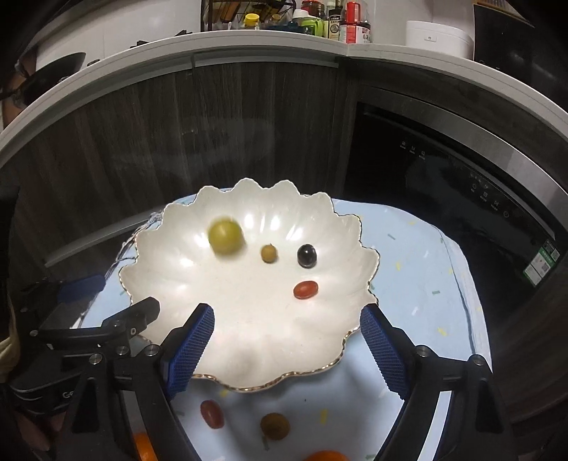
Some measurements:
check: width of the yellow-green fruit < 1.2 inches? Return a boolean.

False

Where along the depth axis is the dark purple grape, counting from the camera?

Approx. 10.7 inches

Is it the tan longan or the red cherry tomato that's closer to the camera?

The red cherry tomato

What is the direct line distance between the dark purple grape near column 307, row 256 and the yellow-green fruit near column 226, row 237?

Approx. 4.2 inches

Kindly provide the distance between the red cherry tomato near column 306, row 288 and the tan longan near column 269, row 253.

Approx. 2.8 inches

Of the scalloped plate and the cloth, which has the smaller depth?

The scalloped plate

